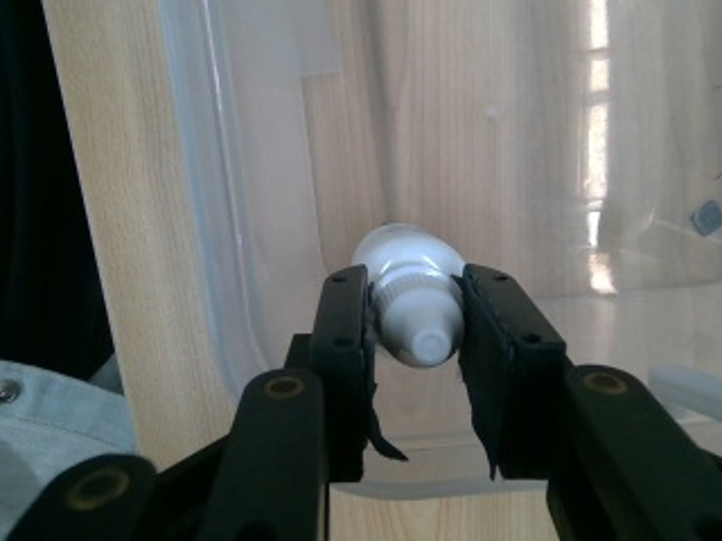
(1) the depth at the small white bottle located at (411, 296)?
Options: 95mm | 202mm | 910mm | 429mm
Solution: 95mm
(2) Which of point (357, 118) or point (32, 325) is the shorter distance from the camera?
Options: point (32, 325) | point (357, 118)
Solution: point (357, 118)
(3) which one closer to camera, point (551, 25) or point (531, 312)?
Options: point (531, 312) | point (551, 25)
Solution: point (531, 312)
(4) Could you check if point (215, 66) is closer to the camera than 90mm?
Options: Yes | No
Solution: No
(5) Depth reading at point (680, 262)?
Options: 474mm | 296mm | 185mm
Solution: 185mm
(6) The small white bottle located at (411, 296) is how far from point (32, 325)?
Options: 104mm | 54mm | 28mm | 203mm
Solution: 203mm
